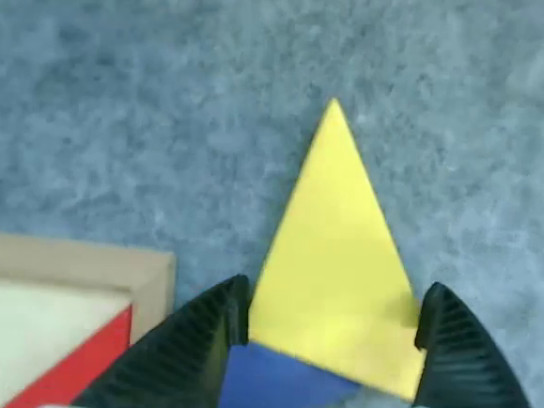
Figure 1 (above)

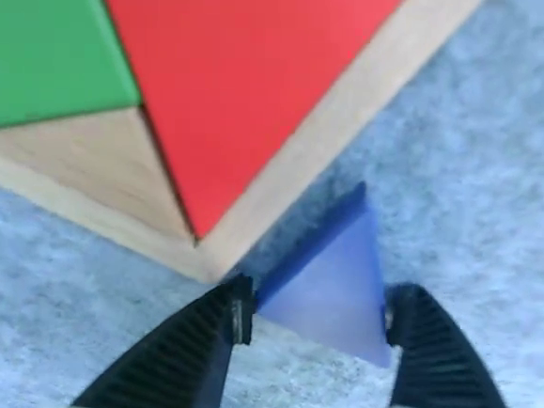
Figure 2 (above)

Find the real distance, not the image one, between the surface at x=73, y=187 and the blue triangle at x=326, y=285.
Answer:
59 mm
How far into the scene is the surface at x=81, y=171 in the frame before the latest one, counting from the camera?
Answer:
125 mm
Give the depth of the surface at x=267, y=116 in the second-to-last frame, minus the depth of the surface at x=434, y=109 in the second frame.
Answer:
43 mm
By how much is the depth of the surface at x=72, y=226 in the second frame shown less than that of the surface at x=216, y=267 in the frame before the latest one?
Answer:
21 mm
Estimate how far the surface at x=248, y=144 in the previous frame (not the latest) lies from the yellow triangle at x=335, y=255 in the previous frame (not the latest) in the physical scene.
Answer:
40 mm
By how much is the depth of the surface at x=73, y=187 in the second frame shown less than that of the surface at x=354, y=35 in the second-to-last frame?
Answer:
33 mm
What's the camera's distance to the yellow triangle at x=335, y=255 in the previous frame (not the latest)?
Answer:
114 mm
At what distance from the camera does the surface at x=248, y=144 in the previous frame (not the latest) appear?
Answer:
122 mm
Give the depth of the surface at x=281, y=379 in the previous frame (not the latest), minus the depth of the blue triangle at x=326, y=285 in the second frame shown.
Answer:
23 mm
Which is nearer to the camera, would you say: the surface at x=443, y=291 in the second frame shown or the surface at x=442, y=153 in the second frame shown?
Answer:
the surface at x=442, y=153 in the second frame shown
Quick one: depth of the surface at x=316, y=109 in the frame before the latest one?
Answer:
120 mm
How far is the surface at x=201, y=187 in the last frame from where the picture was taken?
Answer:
82 mm
